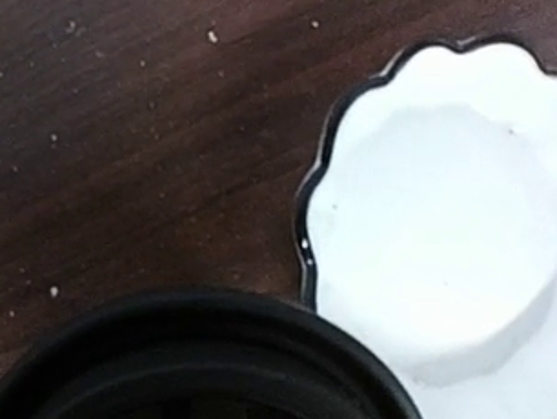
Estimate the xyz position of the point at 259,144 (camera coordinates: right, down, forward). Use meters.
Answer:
(-0.007, -0.024, 0.224)

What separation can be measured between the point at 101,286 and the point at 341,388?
133 millimetres

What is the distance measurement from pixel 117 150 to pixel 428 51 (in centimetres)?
11.3

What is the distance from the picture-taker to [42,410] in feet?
0.283

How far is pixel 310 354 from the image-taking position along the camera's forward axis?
0.099 m

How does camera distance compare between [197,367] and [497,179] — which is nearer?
[197,367]

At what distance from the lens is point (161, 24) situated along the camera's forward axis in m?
0.219

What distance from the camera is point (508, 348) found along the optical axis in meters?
0.230

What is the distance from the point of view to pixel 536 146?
0.231 m

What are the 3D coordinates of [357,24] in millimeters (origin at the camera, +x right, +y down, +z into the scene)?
(33, -73, 236)

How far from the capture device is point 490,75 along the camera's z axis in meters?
0.213

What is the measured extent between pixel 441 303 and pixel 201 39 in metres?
0.134

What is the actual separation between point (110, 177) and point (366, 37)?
114 mm

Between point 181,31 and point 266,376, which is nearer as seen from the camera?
point 266,376

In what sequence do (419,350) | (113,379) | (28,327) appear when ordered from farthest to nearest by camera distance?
1. (419,350)
2. (28,327)
3. (113,379)

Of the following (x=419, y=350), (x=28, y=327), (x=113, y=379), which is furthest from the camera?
(x=419, y=350)

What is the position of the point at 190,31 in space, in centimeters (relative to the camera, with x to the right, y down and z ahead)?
(-3.2, -6.6, 22.1)

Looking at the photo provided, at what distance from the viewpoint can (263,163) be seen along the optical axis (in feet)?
0.734

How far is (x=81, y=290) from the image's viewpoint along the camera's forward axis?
8.14 inches

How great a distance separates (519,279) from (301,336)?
0.163m

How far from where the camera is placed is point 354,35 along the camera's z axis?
0.770 feet

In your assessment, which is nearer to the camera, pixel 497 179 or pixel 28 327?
pixel 28 327

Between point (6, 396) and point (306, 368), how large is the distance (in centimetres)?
4.9
